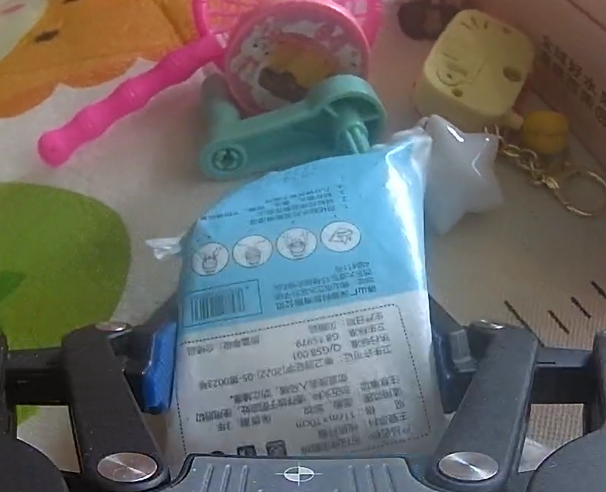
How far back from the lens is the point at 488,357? 0.093 m
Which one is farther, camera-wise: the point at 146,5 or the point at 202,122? The point at 146,5
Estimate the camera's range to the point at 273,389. 0.107 m
